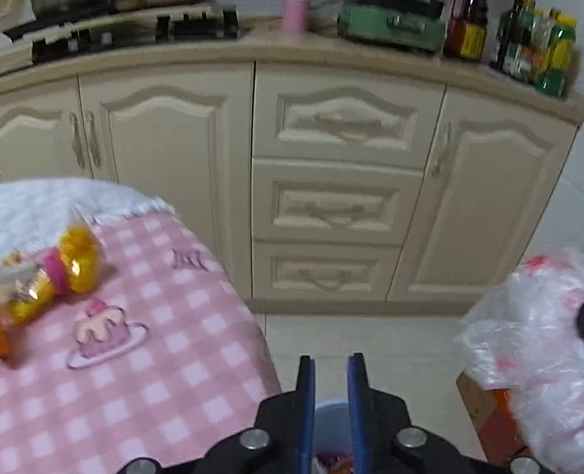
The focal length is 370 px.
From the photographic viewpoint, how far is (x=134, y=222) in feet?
0.936

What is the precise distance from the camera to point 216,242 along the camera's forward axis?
950 millimetres

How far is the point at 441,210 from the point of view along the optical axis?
0.896m

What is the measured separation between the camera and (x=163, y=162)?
2.654 feet

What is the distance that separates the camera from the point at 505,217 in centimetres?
90.3

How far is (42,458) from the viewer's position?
12.6 centimetres

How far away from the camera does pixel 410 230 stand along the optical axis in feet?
3.065

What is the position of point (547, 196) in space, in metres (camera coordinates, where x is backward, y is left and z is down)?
(-0.854, -0.711, -0.135)

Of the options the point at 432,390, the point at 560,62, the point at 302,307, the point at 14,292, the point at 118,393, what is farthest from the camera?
the point at 302,307

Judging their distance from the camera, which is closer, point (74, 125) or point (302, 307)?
point (74, 125)

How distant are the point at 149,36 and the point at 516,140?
100.0 centimetres

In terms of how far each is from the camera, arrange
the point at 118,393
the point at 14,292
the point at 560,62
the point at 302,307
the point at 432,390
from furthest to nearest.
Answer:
the point at 302,307 → the point at 432,390 → the point at 560,62 → the point at 14,292 → the point at 118,393

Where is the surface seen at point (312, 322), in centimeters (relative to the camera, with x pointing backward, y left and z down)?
(-112.2, -6.4, 26.6)

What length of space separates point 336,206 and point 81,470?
81.3 centimetres

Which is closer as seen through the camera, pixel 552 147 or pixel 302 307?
pixel 552 147

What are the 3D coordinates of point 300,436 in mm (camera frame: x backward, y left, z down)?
(-76, -1, 46)

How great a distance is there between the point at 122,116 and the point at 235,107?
0.259 m

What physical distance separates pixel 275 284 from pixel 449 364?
0.586 metres

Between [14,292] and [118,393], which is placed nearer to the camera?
[118,393]

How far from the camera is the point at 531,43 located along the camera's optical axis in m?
0.735

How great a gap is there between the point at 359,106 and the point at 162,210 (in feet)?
1.851

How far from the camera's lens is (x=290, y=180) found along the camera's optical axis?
84.6 cm

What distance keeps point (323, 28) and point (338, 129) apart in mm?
518
